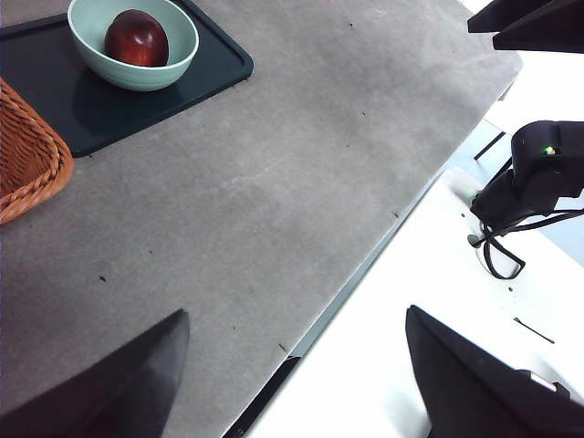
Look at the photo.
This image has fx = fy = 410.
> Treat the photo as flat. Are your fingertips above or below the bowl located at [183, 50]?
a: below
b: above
a
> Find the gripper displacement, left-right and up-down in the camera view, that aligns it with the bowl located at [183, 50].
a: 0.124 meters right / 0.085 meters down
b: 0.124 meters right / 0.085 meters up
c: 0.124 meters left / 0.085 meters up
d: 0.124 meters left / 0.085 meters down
c
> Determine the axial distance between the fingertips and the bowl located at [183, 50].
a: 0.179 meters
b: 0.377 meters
b
